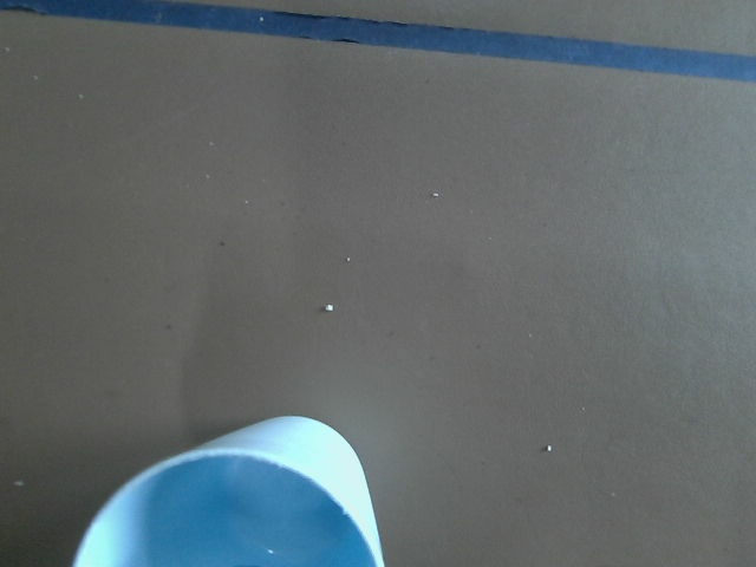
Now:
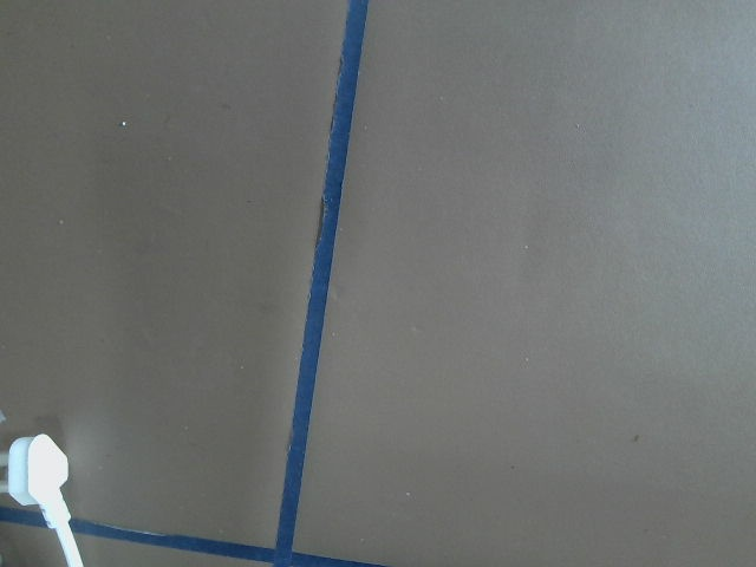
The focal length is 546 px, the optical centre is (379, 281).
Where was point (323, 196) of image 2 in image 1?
out of view
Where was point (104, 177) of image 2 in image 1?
[517, 522]
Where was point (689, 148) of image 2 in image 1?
out of view
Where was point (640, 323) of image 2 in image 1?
out of view
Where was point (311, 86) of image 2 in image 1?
out of view
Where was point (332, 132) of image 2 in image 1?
out of view
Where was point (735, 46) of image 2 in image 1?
out of view
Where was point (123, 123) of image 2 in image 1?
[547, 446]
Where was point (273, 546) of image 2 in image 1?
out of view
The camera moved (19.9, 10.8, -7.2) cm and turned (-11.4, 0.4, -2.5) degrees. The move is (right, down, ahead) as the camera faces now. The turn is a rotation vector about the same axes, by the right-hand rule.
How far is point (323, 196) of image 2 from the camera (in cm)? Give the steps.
Match in image 1: out of view, so can't triangulate
Depth by eye ≈ 29.7 cm
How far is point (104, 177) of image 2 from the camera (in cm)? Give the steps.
Match in image 1: (517, 522)
Lens distortion: small
With the camera's turn undone = (517, 522) rotated by (11.4, -0.4, 2.5) degrees = (497, 406)
Shift in x = 497 − 104 = 393 px
Pixels from centre = 497 − 379 = 118 px
Depth = (focal length × move right − pixels from centre × move ahead) / shift = (546 × 19.9 − 118 × (-7.2)) / 393 = (10865.4 − (-849.6)) / 393 = 11715 / 393 = 29.8 cm
